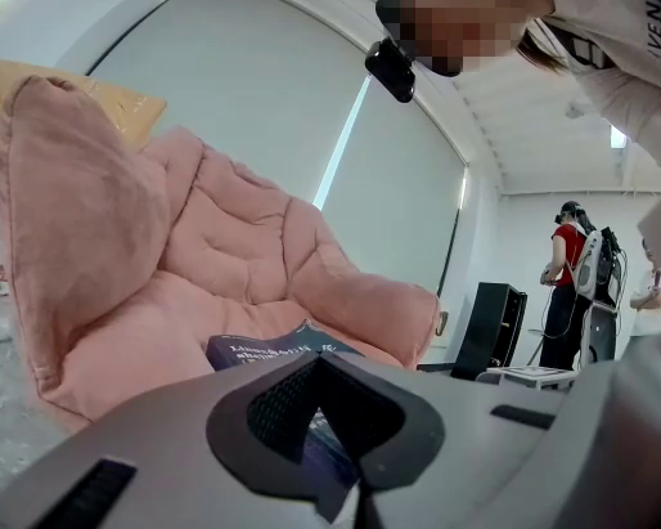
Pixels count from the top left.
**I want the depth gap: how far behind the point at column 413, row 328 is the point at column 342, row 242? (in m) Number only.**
0.884

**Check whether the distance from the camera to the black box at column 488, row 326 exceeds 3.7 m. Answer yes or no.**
No

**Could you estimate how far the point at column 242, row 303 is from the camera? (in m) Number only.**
0.432

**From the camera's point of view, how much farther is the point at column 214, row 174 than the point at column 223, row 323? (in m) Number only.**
0.192

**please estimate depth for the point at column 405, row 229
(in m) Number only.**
1.511

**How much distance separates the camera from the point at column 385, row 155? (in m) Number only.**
1.320

